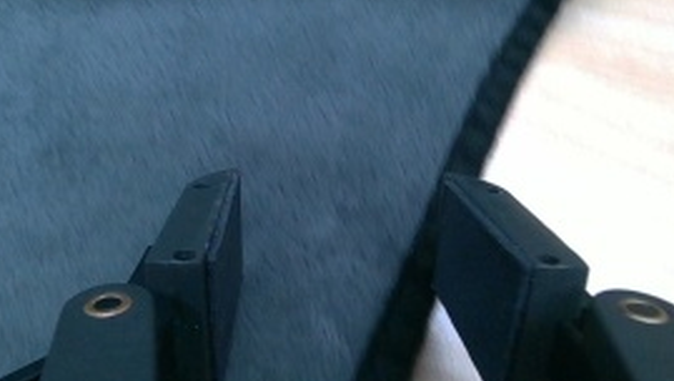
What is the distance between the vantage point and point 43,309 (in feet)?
0.329

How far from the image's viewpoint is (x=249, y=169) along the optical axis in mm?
123

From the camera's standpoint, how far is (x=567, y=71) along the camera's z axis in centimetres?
15.3

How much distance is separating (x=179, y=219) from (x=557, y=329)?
0.185 feet

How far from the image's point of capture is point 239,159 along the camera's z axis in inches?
4.93

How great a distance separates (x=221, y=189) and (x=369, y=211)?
34 millimetres

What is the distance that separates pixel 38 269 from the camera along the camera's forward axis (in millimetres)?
105

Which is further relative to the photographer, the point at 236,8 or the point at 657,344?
the point at 236,8

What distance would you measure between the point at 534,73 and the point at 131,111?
0.345 feet

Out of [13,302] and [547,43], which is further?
[547,43]

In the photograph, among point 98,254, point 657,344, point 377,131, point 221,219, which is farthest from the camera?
point 377,131

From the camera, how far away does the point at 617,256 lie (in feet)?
0.425

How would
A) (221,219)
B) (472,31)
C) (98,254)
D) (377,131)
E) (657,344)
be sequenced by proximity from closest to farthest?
(657,344)
(221,219)
(98,254)
(377,131)
(472,31)

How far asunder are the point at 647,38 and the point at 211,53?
122 mm

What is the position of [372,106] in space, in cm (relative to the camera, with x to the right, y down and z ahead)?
(0.8, -2.0, 13.4)

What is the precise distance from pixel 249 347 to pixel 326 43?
0.083 meters

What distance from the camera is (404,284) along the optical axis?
106 millimetres

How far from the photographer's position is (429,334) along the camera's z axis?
0.340 feet

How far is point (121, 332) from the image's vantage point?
0.062 metres

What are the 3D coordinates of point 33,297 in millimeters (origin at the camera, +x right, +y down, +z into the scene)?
(-59, 21, 101)

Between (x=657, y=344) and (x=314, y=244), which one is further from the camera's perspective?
(x=314, y=244)

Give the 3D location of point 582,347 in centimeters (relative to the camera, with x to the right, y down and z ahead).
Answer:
(3.0, 2.0, 7.0)

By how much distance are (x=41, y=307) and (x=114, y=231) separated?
0.067 ft
